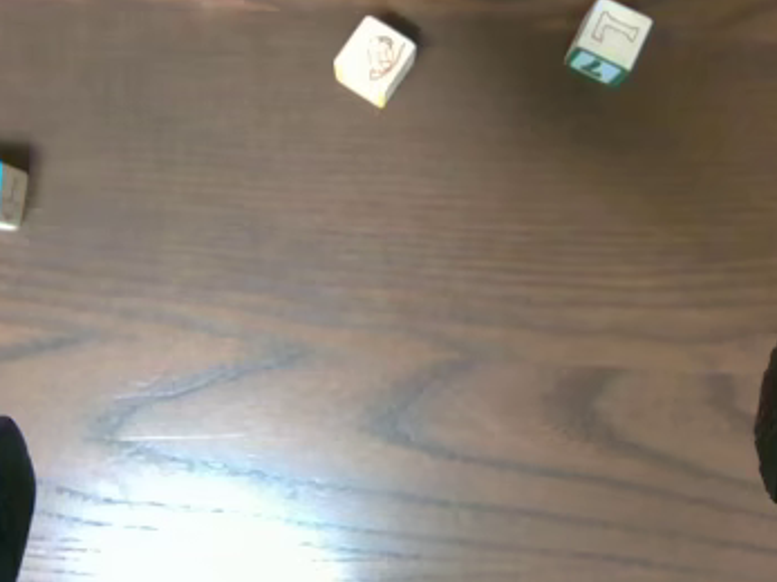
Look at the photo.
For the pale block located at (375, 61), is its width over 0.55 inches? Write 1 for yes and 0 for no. 1
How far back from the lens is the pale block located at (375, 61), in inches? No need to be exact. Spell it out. Fourteen inches.
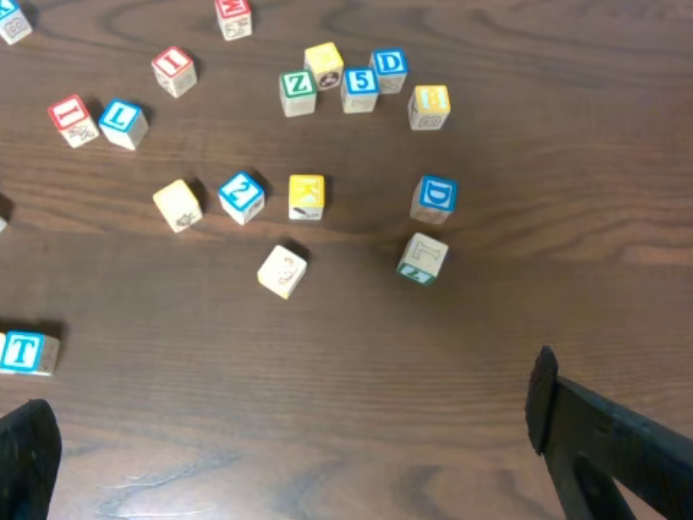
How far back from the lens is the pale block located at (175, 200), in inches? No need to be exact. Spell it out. Sixteen inches.
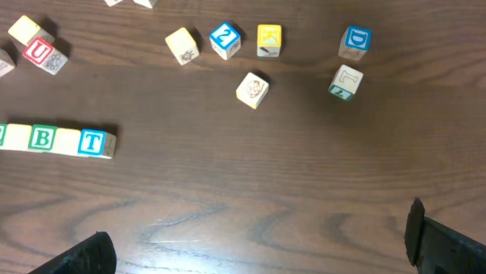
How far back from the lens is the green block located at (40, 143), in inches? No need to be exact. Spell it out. Fourteen inches.
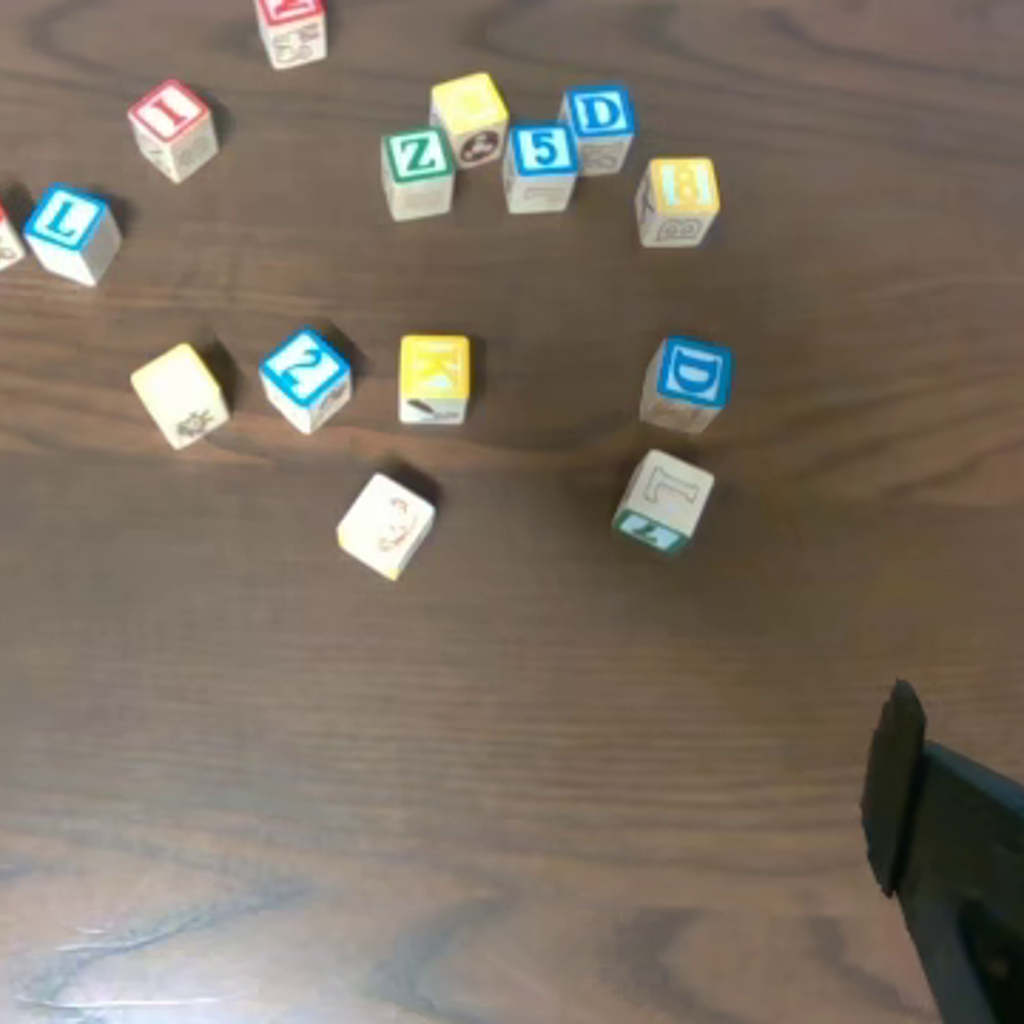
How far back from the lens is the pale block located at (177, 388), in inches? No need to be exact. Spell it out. Sixteen inches.
